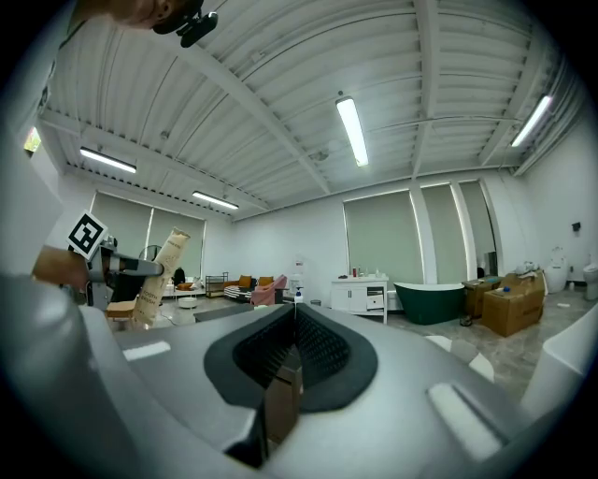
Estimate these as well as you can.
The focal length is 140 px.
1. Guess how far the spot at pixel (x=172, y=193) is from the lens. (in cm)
297.3 centimeters.
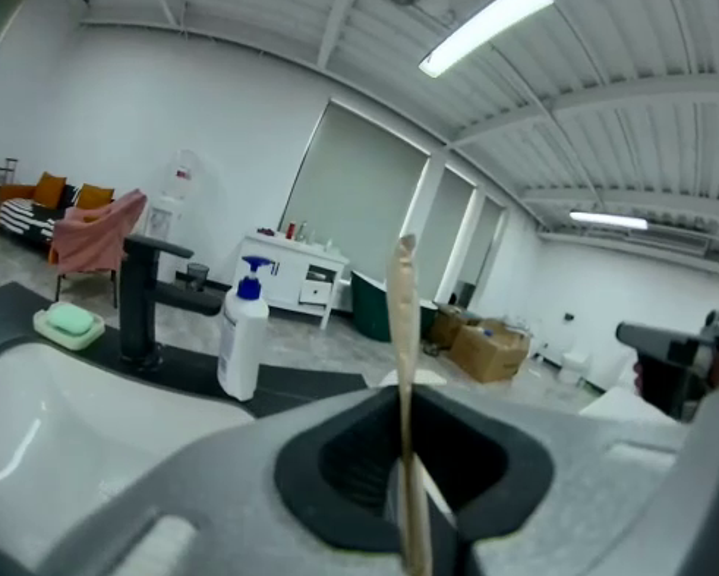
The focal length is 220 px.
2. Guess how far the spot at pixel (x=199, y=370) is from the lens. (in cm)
32.3 centimeters.
